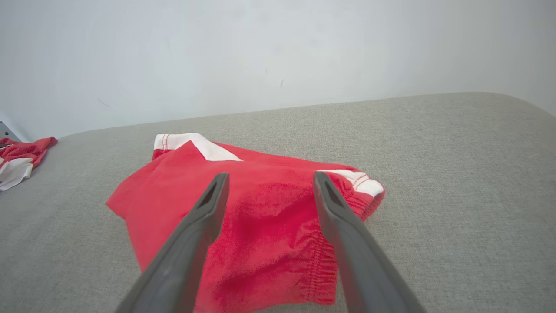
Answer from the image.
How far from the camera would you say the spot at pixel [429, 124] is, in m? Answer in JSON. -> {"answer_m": 0.270}
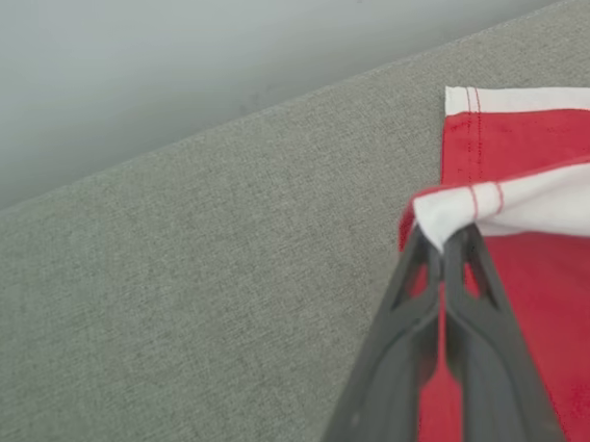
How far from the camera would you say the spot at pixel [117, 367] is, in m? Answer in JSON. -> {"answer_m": 0.215}
